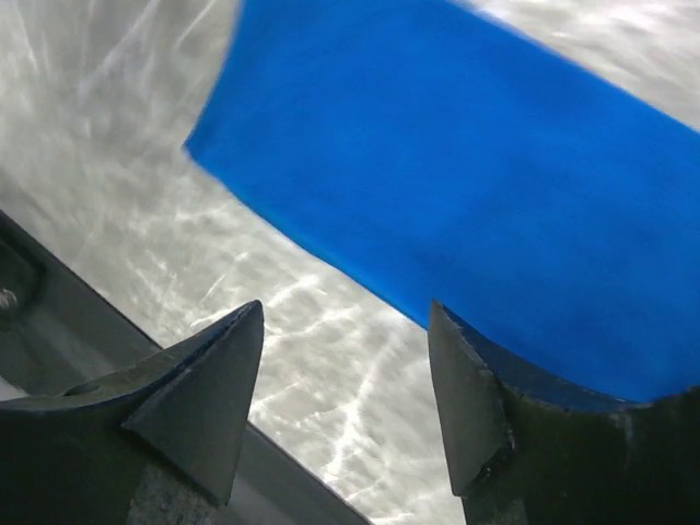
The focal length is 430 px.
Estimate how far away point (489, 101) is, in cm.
21.9
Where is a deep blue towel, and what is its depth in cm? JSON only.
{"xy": [431, 152], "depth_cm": 23.2}
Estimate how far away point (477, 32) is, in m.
0.216
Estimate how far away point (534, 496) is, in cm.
6.3
